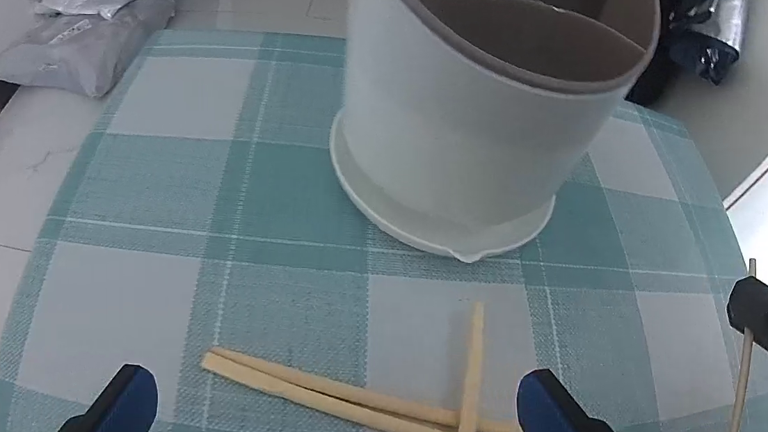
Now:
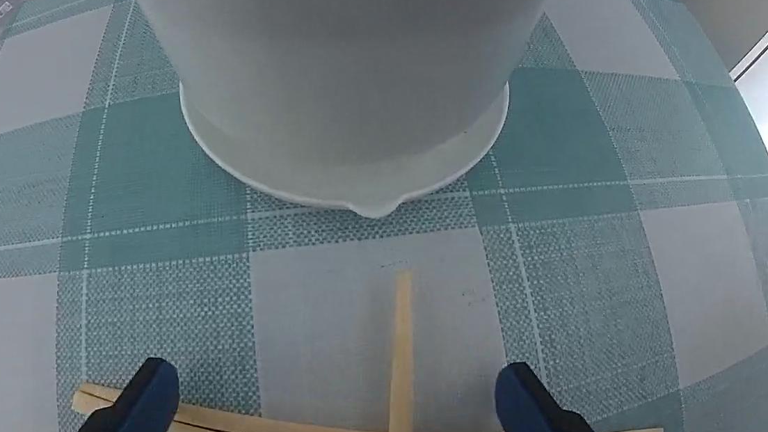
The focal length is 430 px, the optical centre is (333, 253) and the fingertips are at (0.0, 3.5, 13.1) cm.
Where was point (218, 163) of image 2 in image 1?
[357, 205]
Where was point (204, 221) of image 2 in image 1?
[334, 246]
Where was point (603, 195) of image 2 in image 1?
[611, 277]
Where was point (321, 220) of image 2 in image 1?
[421, 262]
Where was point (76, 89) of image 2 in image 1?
[223, 119]
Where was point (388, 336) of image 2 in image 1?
[464, 347]
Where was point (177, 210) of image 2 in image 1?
[312, 233]
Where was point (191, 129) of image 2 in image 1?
[339, 176]
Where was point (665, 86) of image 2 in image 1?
[666, 205]
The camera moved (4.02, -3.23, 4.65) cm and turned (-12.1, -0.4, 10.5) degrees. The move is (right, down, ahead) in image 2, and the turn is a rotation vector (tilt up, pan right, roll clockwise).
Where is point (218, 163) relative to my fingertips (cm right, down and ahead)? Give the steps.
Match in image 1: (357, 205)
Lens distortion: small
Corrected for the turn = (357, 205) rotated by (12.1, 0.4, -10.5) degrees = (343, 106)
Shift in x = 343 - 218 = 125 px
Pixels from centre = 343 - 333 = 10 px
Depth = (focal length × move right - pixels from centre × move ahead) / shift = (430 × 4.02 - 10 × 4.65) / 125 = (1728.6 - 46.5) / 125 = 1682.1 / 125 = 13.5 cm
Right of the camera ≈ -3.7 cm
Down from the camera ≈ -2.9 cm
Offset = (right, down, depth) - fingertips = (-3.7, -2.9, 13.5) - (0.0, 3.5, 13.1) = (-3.7, -6.4, 0.4) cm
Would the fingertips close on that exact spot? no
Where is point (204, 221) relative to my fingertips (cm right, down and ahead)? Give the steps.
Match in image 1: (334, 246)
Lens distortion: small
Corrected for the turn = (334, 246) rotated by (12.1, 0.4, -10.5) degrees = (327, 154)
Shift in x = 327 - 204 = 123 px
Pixels from centre = 327 - 333 = -6 px
Depth = (focal length × move right - pixels from centre × move ahead) / shift = (430 × 4.02 - (-6) × 4.65) / 123 = (1728.6 - (-27.9)) / 123 = 1756.5 / 123 = 14.3 cm
Right of the camera = (x - centre x) × depth / focal length = (204 - 333) × 14.3 / 430 = -4.3 cm
Down from the camera = (y - centre y) × depth / focal length = (221 - 253) × 14.3 / 430 = -1.1 cm
Offset = (right, down, depth) - fingertips = (-4.3, -1.1, 14.3) - (0.0, 3.5, 13.1) = (-4.3, -4.6, 1.2) cm
Would the fingertips close on that exact spot? no
